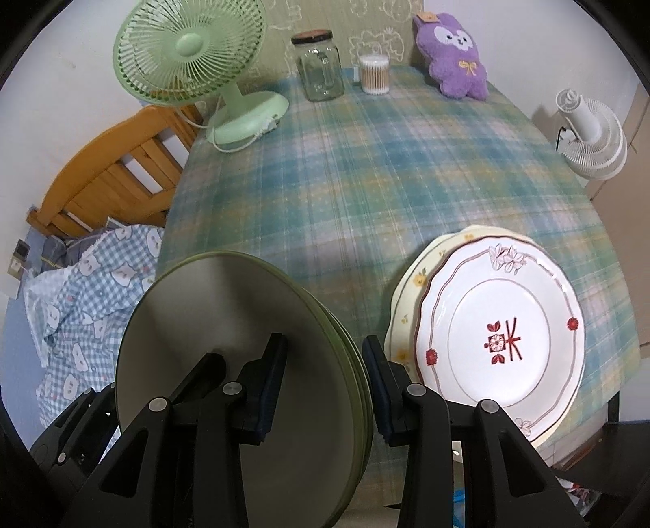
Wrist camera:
> Distance of the stacked olive-green ceramic bowls at (233, 311) from the lens, in cm? Tell me briefly.
About 12.3 cm.
> point (497, 160) further from lens than point (226, 332)
Yes.
> The plaid tablecloth at (365, 174) — depth, in cm? Answer in a sentence.
It's about 29.1 cm away.
> Does point (152, 212) or point (402, 349) sit farther from the camera? Answer in a sentence.
I think point (152, 212).
